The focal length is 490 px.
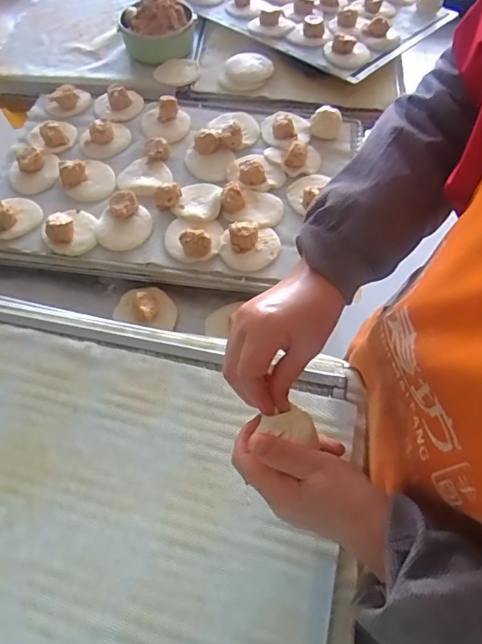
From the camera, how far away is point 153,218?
2.507ft

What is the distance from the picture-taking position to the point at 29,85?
95.8cm

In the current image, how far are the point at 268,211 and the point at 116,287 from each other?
26.4 cm

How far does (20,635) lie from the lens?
44.4 centimetres

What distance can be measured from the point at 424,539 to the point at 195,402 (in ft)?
0.96

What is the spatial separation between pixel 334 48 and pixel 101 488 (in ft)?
2.82

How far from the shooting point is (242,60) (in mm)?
950

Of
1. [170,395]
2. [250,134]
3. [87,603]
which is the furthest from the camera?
[250,134]

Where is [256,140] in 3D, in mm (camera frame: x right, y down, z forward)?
(26, -321, 859)

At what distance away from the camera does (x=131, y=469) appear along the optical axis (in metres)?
0.52

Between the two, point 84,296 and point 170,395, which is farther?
point 84,296

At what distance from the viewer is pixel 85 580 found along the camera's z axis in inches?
18.49

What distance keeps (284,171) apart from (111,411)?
1.594ft

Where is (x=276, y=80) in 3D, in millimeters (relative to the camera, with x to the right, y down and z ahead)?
(68, -463, 933)

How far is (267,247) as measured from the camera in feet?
2.40

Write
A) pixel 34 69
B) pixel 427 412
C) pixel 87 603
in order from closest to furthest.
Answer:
pixel 427 412 → pixel 87 603 → pixel 34 69

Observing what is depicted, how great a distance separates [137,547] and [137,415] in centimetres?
13.4

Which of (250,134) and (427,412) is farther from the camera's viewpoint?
(250,134)

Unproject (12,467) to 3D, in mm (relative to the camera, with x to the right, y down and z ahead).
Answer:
(-242, 154, 524)

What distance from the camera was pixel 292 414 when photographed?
15.46 inches

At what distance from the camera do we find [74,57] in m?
0.99

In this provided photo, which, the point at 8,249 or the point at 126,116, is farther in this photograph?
the point at 126,116

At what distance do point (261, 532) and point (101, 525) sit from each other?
0.16m
